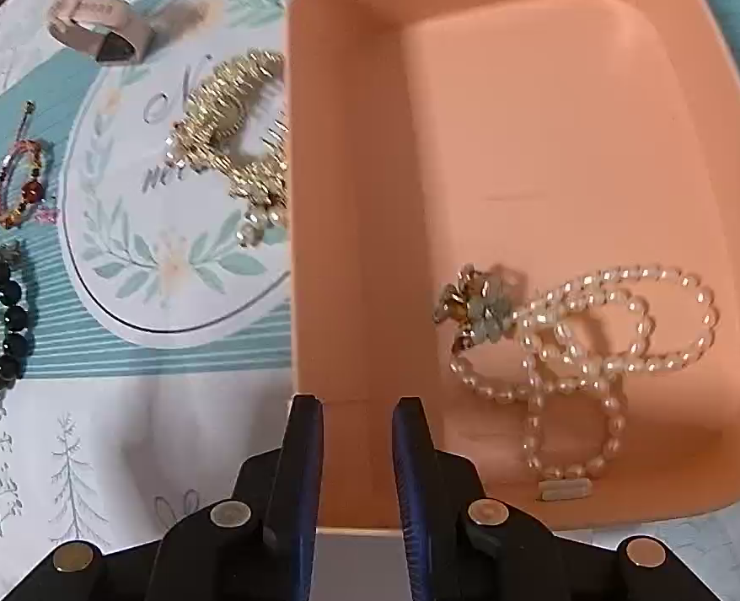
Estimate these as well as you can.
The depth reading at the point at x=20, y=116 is 0.298 meters.
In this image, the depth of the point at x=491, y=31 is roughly 0.170 meters.
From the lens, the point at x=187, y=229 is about 0.214 meters away.
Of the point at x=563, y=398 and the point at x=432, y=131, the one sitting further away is the point at x=432, y=131.
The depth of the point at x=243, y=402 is 0.191 meters.
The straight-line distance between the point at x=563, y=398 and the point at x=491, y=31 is 0.132 meters.
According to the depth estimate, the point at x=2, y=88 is 0.322 meters from the camera.
